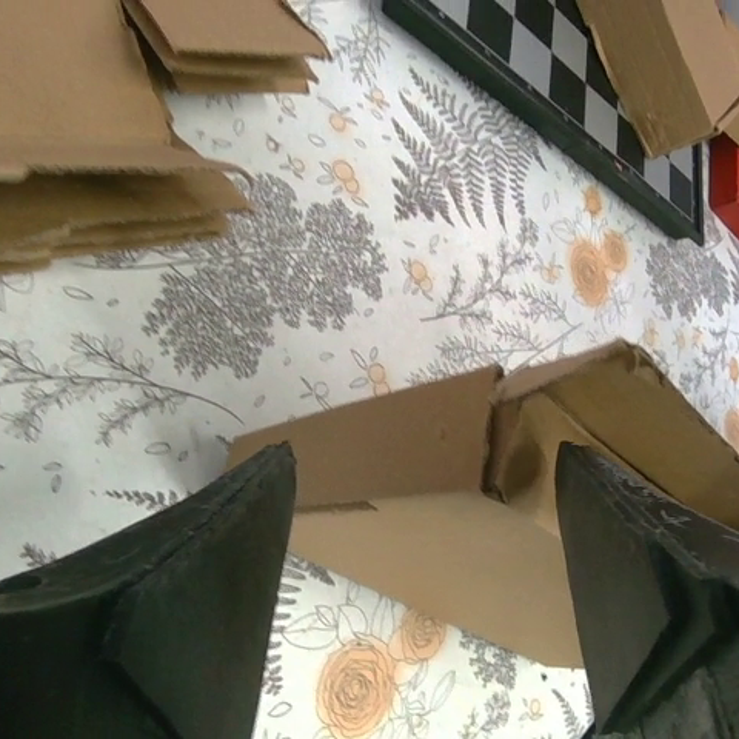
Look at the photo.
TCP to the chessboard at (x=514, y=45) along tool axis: 31.3 centimetres
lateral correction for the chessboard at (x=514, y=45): right
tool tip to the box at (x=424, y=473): 1.1 centimetres
